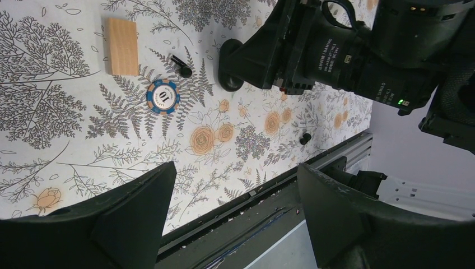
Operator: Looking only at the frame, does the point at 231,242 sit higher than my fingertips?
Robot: no
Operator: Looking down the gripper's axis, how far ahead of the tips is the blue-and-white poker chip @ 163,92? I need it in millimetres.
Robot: around 132 mm
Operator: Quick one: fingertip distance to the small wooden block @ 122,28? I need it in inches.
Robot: around 6.9 in
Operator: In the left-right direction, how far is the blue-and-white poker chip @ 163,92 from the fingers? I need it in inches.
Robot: left: 3.2 in
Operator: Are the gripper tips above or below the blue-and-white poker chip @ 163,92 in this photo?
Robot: below
